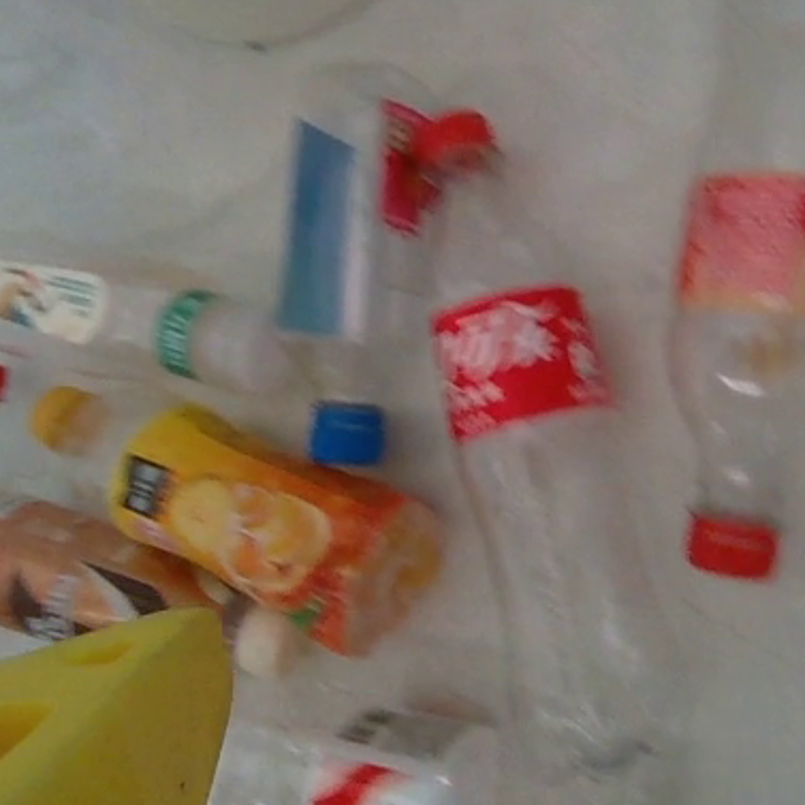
### From the camera's view, which of the two is not the leftmost: the red label at (517, 351) or the white label at (52, 300)? Format: JSON
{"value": "the red label"}

### Suppose a camera move to centre the white label at (52, 300) is too large. Which side of centre will the white label at (52, 300) end up on, right or left? Format: JSON
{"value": "right"}

